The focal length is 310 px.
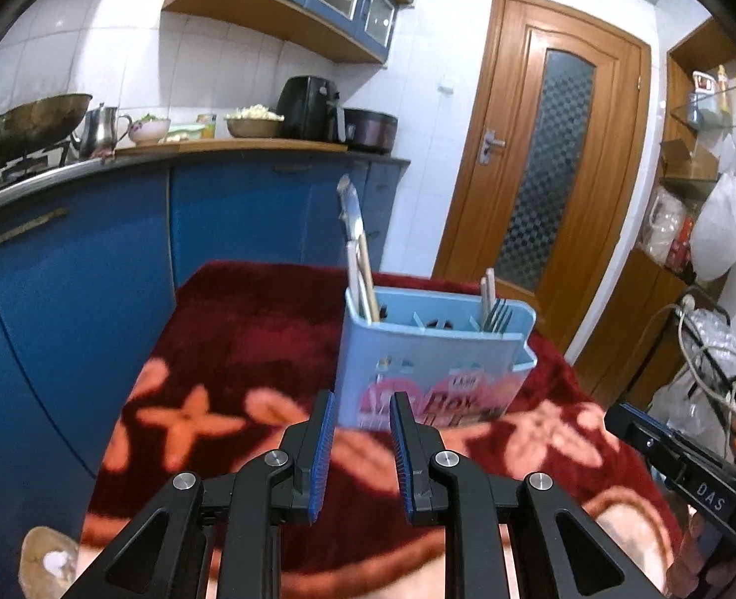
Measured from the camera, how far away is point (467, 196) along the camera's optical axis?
1395mm

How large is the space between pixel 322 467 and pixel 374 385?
5.95 inches

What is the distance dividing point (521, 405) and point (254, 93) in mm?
1390

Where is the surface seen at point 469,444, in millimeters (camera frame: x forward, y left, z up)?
(253, -96, -134)

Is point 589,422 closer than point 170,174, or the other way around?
point 589,422

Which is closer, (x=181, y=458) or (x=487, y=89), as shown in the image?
(x=181, y=458)

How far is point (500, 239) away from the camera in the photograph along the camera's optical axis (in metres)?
1.405

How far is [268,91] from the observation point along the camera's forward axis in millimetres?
1078

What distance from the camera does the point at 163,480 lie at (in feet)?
0.530

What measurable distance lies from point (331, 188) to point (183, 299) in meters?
0.725

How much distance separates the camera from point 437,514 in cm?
6.2

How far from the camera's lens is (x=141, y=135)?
0.512 meters

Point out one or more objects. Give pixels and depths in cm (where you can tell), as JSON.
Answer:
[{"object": "brown wooden door", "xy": [546, 169], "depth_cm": 117.9}, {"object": "metal spatula", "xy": [353, 213], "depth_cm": 27.1}, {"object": "table before blue kitchen cabinets", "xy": [74, 278]}, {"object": "dark red flowered cloth", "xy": [253, 338], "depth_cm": 33.2}, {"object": "light blue plastic utensil holder", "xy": [437, 358], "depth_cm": 22.5}]

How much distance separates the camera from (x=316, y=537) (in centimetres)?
15.9

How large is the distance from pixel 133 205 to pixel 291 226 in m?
0.502

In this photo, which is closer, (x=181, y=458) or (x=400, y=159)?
(x=181, y=458)

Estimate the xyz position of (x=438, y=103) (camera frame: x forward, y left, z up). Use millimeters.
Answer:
(1268, -345, 969)

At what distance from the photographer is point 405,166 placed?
146.3 cm
